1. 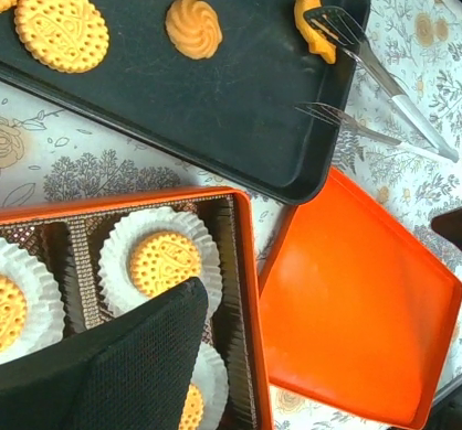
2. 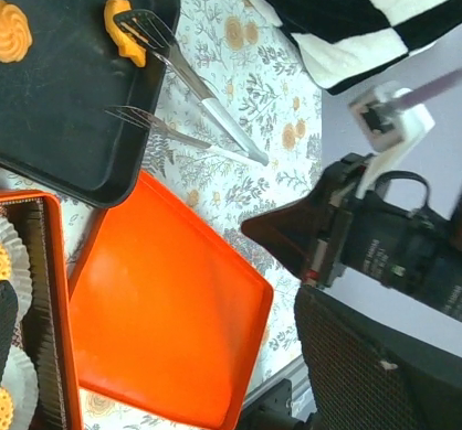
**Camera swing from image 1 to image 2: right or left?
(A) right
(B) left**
A

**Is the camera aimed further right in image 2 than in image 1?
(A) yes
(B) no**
A

